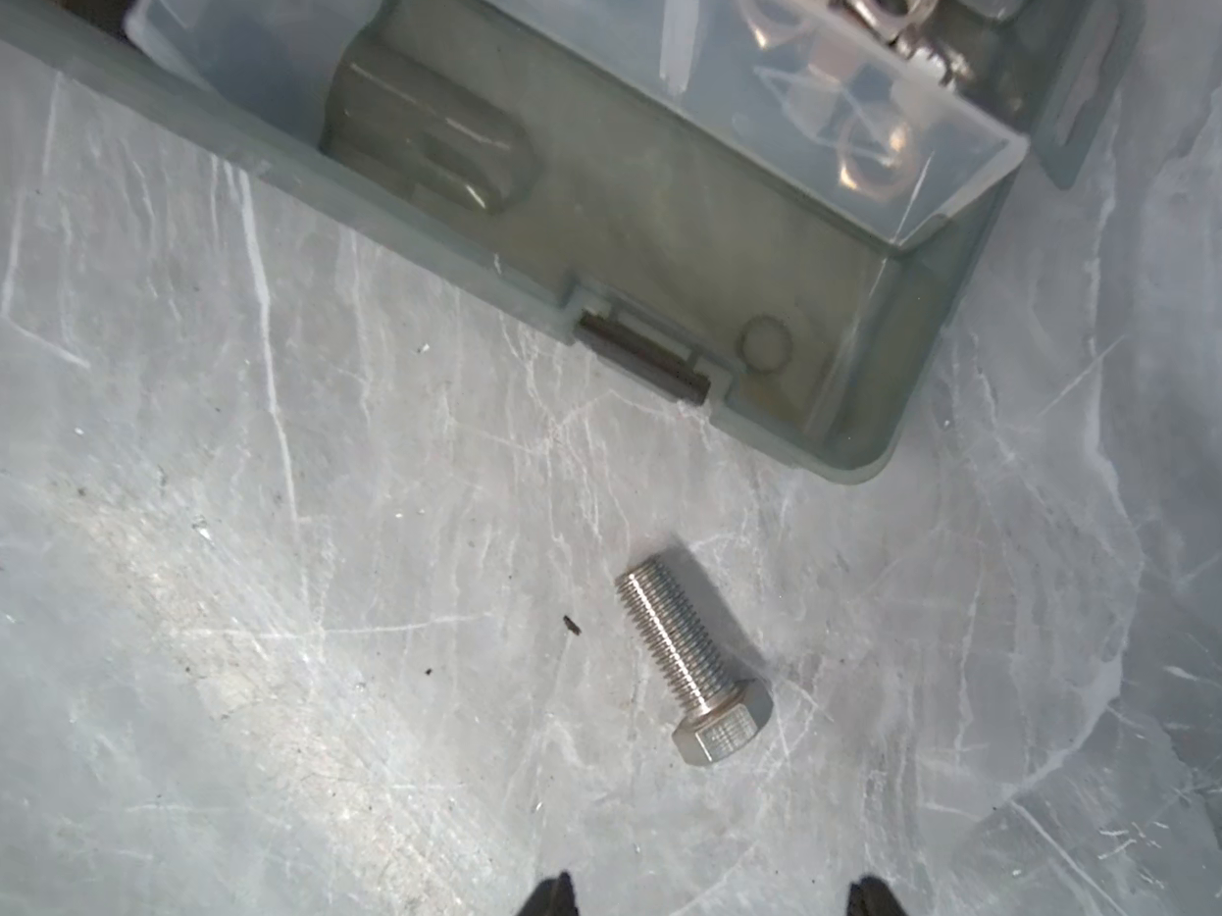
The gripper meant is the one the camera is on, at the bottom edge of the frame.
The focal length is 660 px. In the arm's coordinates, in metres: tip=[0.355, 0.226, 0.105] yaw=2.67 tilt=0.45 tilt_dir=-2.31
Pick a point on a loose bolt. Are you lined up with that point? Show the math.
Loose bolt: at (698, 668)
Going straight down, the gripper lands at: (663, 718)
Error right in the image ≈ 0.008 m
Error up in the image ≈ 0.017 m
Image right, in the arm's axes = (cos(yaw), sin(yaw)) = (cos(2.67), sin(2.67)) = (-0.891, 0.454)
Image up, in the arm's axes = (-sin(yaw), cos(yaw)) = (-0.454, -0.891)
Move = error right * image right + error up * image up = 0.008 * (-0.891, 0.454) + 0.017 * (-0.454, -0.891) = (-0.015, -0.012) m
Goal = tip + move = (0.355, 0.226) + (-0.015, -0.012) = (0.340, 0.214) m
Distance to move = sqrt((-0.015)^2 + (-0.012)^2) = 0.019 m
Lined up (within 0.02 m)? 0.019 < 0.02, so yes
